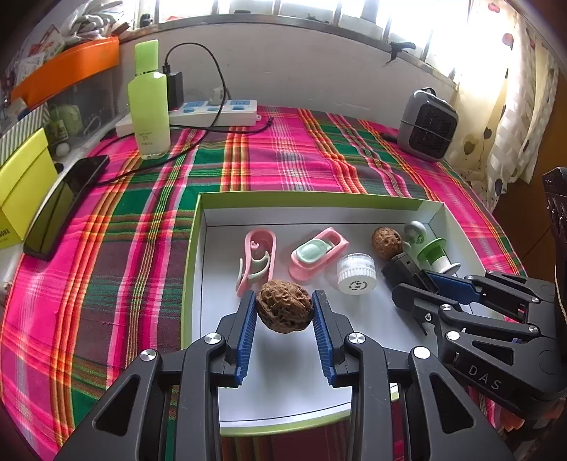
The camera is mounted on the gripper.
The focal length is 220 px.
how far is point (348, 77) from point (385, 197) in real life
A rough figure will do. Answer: Straight line: 18 inches.
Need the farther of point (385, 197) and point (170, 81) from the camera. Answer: That's point (170, 81).
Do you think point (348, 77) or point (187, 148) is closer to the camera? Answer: Point (187, 148) is in front.
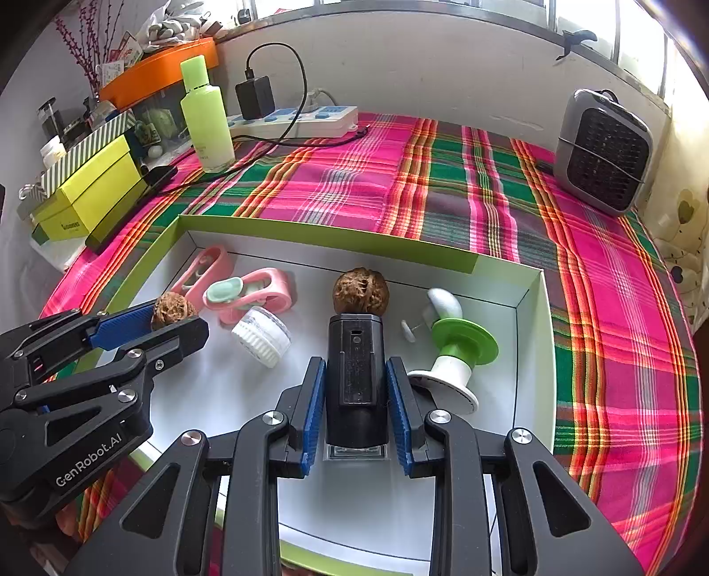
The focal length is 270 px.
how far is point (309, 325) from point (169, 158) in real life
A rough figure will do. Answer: Straight line: 19 inches.
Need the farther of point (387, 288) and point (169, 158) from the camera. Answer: That's point (169, 158).
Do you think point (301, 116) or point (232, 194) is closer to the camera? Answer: Point (232, 194) is in front.
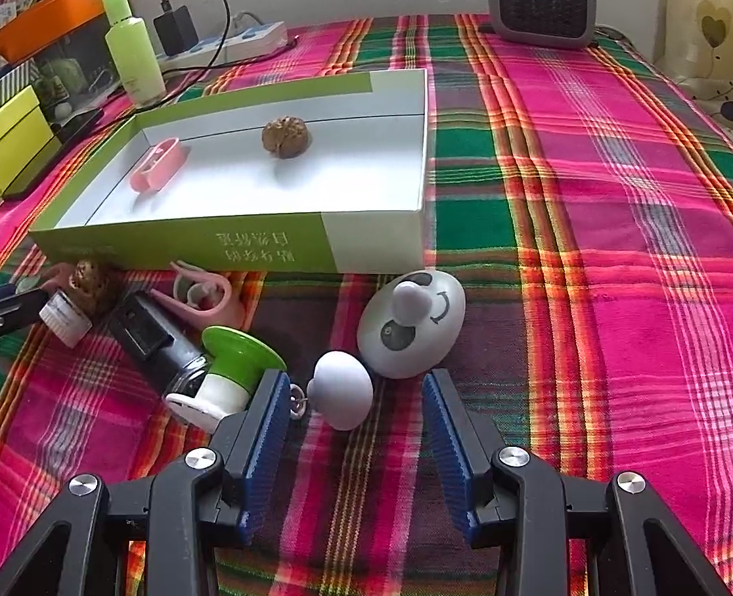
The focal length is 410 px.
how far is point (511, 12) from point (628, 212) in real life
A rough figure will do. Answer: Straight line: 11 inches.
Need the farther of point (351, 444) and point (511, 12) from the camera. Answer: That's point (511, 12).
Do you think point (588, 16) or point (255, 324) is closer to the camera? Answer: Point (255, 324) is in front.
